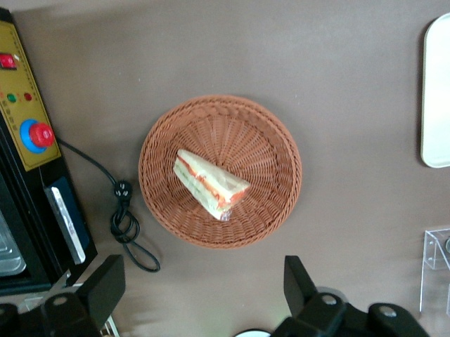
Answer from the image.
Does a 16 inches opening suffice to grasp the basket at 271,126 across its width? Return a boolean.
True

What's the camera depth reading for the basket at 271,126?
18.3 inches.

